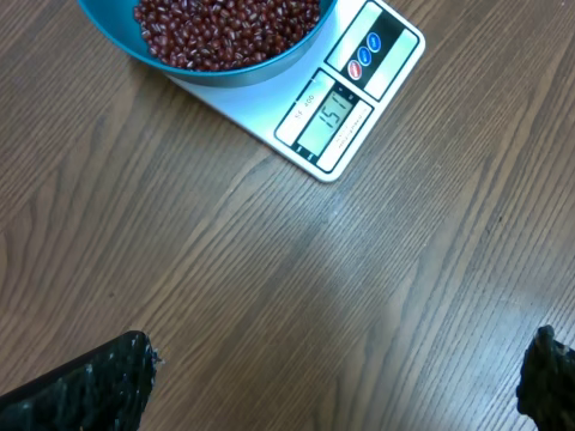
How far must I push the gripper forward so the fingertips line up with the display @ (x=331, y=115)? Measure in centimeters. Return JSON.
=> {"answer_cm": 24.6}
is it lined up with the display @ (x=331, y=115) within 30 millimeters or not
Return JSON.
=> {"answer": true}
